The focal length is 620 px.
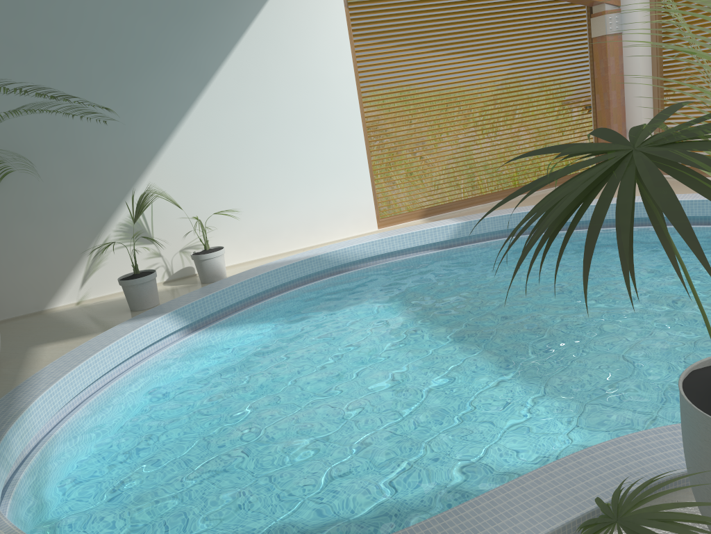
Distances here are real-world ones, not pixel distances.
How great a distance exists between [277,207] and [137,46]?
253cm

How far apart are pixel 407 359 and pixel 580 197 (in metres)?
4.02

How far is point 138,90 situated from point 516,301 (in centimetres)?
498

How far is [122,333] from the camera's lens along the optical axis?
5.77m

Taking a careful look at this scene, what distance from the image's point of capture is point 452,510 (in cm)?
261

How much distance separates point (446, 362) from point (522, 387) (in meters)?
0.73

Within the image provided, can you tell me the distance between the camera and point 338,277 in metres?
7.76

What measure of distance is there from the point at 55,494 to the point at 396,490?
218cm

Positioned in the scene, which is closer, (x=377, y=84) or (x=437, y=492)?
(x=437, y=492)

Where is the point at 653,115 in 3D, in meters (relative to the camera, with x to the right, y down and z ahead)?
(4.57, -2.32, 9.43)

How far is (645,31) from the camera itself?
9.10 metres

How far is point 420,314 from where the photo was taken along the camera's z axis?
5.97 meters

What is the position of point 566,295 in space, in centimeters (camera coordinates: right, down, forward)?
(200, 27, 586)

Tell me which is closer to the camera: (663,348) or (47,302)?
(663,348)

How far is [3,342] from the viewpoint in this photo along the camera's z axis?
6.39m

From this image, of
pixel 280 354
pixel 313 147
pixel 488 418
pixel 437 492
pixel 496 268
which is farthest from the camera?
pixel 313 147

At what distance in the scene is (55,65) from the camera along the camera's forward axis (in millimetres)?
6933

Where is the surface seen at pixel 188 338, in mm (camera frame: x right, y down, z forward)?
(-1726, 743, 6365)

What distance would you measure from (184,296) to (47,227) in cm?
197

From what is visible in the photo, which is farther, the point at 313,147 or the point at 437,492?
the point at 313,147

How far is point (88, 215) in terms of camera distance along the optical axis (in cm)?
734

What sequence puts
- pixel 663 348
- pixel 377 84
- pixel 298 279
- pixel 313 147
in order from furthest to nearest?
pixel 377 84 → pixel 313 147 → pixel 298 279 → pixel 663 348

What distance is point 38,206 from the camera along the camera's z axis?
713cm
